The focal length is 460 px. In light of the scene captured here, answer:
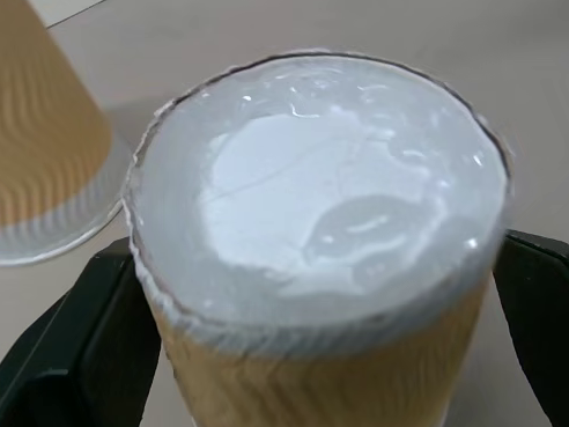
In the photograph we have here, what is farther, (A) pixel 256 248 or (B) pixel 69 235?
(B) pixel 69 235

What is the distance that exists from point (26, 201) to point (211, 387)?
0.348 ft

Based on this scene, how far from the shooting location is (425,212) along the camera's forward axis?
0.065 metres

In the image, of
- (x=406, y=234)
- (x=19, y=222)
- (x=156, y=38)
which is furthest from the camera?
(x=156, y=38)

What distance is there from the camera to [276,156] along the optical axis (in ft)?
0.239

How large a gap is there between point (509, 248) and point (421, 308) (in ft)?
0.115

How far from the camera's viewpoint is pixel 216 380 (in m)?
0.065

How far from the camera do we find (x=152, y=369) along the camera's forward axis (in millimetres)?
82

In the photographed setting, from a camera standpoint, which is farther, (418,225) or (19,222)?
(19,222)

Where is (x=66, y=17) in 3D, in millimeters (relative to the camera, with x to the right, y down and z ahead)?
(-124, -111, 260)

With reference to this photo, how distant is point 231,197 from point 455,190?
3.3 centimetres

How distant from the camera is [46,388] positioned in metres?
0.059

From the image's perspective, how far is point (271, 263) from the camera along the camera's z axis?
0.065m

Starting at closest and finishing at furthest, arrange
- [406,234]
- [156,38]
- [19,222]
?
[406,234] → [19,222] → [156,38]

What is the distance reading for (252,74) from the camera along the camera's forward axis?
88 mm

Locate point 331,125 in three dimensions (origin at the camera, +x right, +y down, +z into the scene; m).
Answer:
(0.008, -0.015, 0.076)

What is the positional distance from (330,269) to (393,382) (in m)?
0.021

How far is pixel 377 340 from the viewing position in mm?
60

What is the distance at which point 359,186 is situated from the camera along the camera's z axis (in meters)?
0.069

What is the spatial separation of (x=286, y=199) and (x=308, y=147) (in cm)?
1.1

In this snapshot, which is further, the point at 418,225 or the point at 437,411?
the point at 437,411

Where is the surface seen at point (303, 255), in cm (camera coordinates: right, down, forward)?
(0.3, 0.6, 6.5)
